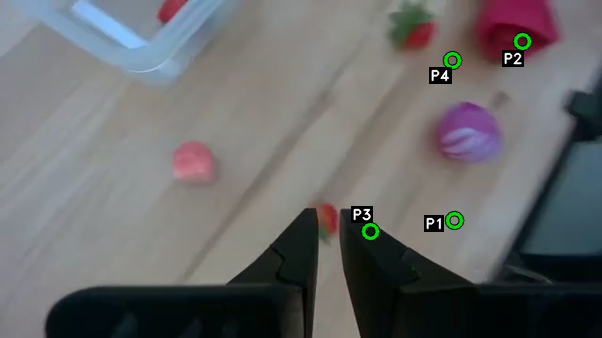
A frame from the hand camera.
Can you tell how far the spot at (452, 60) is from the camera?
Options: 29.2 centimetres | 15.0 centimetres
29.2 centimetres
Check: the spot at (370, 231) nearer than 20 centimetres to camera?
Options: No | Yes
Yes
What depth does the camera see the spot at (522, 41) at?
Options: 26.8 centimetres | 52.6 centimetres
26.8 centimetres
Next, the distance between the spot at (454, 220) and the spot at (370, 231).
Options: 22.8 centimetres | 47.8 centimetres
22.8 centimetres
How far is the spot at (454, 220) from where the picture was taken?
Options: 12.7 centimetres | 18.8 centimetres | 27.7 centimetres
27.7 centimetres
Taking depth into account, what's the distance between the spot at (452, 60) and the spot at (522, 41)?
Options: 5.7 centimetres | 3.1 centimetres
5.7 centimetres
